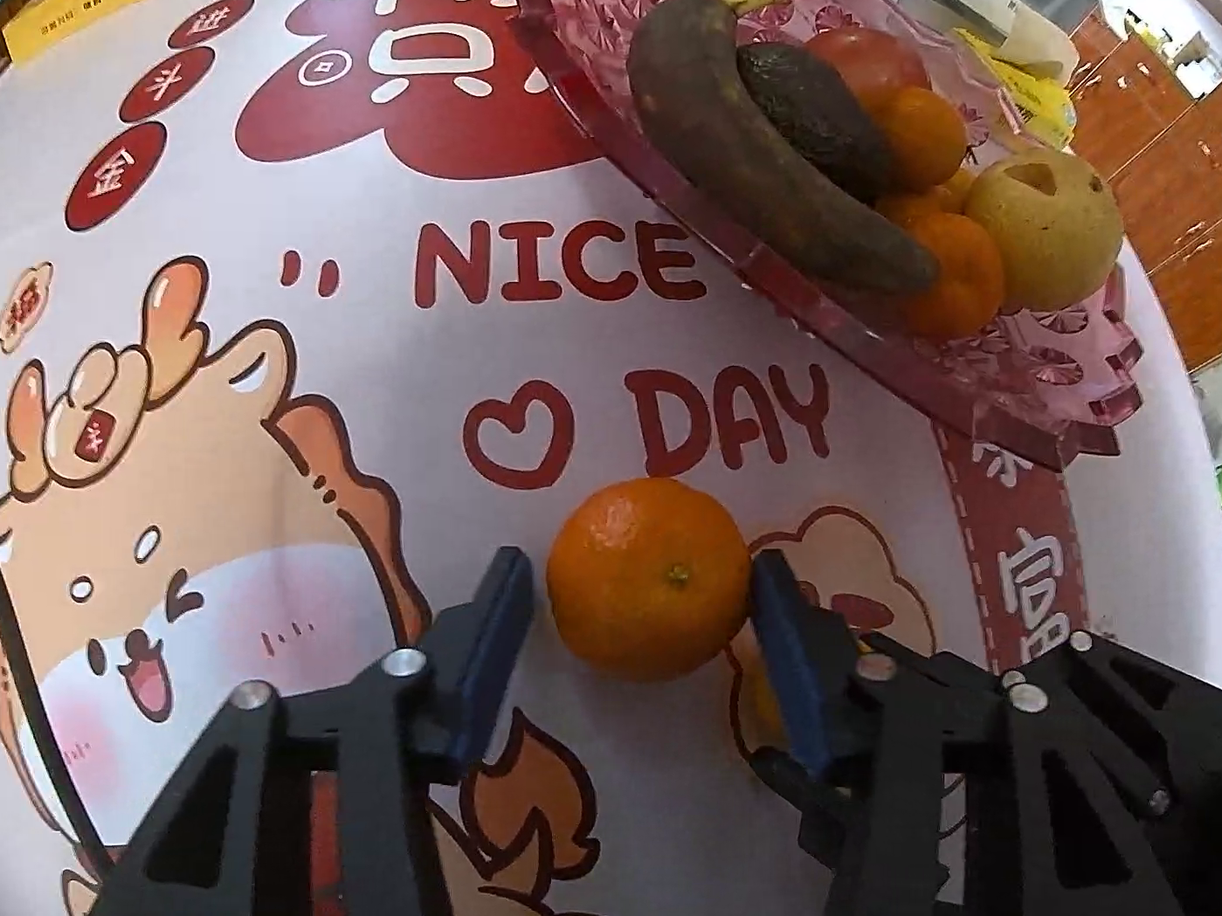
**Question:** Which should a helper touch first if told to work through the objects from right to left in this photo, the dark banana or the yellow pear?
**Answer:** The yellow pear.

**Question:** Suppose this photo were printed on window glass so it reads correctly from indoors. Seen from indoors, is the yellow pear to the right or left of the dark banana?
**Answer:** Right.

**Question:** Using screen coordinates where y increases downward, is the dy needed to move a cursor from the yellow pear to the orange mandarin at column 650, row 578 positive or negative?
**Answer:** Positive.

